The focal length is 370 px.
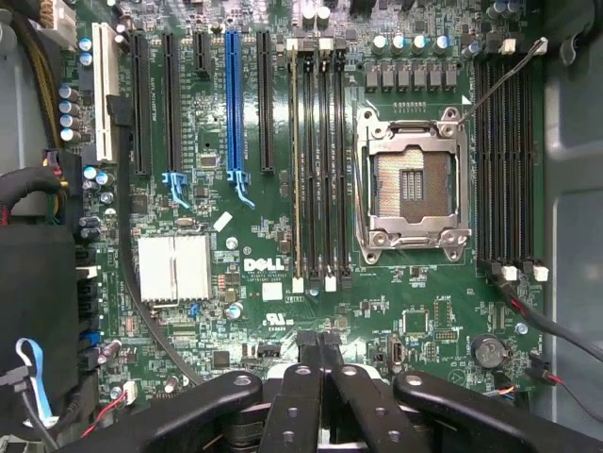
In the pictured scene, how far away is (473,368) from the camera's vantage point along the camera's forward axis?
0.830 ft

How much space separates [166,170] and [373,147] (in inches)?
5.41

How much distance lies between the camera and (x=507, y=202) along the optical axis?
24.7cm

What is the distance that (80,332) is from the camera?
233 mm

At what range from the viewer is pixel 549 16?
0.794 ft

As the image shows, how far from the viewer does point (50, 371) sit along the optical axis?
0.652 feet

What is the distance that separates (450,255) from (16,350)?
252 mm

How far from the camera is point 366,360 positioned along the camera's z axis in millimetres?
251

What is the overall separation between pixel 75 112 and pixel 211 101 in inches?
3.53

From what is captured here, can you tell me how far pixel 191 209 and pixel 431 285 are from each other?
169 mm

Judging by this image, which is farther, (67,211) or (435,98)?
(435,98)

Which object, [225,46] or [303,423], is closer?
[303,423]

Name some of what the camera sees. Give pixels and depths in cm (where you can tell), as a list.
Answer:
- green Dell motherboard [255,237]: 24.8 cm
- bare silver processor socket [412,189]: 24.6 cm
- thin grey cable [498,81]

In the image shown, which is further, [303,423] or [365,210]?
[365,210]

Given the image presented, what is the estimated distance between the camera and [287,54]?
9.10 inches

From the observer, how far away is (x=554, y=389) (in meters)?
0.248

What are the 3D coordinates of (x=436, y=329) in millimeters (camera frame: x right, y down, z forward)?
(93, 67, 252)

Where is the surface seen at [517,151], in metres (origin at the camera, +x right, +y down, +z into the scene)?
(0.145, -0.053, 0.246)
